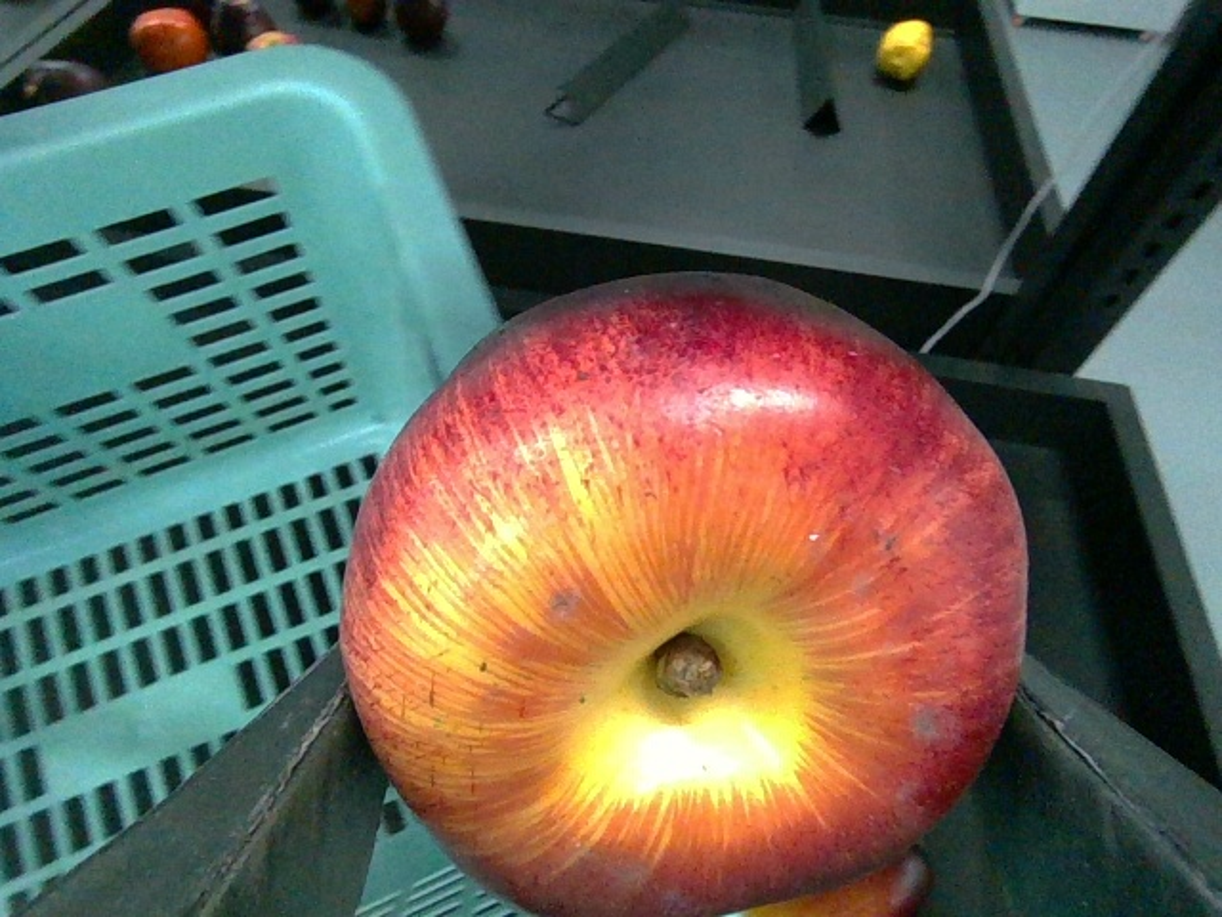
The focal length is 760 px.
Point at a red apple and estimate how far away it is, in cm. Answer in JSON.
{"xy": [688, 595], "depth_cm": 6.7}
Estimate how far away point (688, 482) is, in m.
0.063
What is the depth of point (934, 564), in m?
0.067
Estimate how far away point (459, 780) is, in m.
0.070
